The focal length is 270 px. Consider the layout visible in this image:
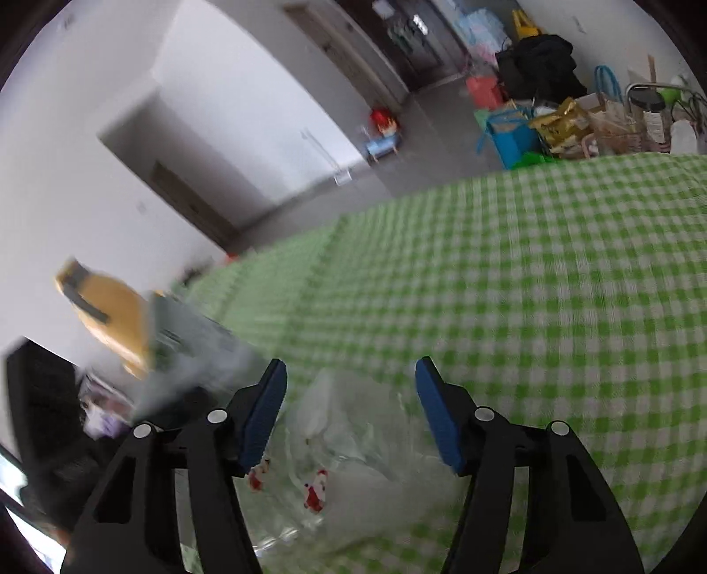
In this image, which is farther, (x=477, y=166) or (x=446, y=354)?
(x=477, y=166)

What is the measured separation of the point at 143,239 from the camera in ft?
6.643

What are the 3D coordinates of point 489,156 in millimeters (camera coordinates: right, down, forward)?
(864, -844, 1376)

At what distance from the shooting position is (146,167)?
2.994m

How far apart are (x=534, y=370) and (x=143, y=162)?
4.833 metres

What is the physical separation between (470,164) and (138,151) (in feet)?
15.160

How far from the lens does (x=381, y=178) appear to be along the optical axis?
81.18 inches

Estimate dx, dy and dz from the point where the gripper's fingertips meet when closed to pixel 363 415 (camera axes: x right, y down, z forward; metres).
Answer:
(0.006, 0.033, 0.012)

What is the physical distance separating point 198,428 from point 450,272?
156mm

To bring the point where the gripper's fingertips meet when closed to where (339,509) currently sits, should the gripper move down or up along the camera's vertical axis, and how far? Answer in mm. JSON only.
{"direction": "down", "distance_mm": 77}

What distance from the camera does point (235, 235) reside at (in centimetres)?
404.4

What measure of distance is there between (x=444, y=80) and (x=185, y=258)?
4.138m

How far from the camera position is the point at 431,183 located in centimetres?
158.4

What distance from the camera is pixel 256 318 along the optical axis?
0.292 meters

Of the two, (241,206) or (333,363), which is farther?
(241,206)

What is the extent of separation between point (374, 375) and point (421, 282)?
6.6 cm

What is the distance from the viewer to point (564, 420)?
0.077 m

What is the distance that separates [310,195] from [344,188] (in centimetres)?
64.5

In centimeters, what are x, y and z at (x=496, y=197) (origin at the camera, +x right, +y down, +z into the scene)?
(10.8, -7.0, 17.1)

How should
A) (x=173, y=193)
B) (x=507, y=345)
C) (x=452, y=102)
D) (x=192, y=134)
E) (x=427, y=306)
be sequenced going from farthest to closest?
(x=173, y=193) → (x=192, y=134) → (x=452, y=102) → (x=427, y=306) → (x=507, y=345)

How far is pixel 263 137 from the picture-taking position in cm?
244.8

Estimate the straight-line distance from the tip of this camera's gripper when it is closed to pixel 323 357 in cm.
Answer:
6.4

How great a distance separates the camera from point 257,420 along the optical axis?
80 millimetres

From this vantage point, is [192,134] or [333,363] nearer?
[333,363]

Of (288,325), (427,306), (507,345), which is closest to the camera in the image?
(507,345)

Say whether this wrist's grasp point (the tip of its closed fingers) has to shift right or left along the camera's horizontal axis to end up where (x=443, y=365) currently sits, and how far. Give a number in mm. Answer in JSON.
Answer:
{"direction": "right", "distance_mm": 47}

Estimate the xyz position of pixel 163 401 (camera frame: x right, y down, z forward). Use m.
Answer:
(-0.097, 0.056, 0.108)
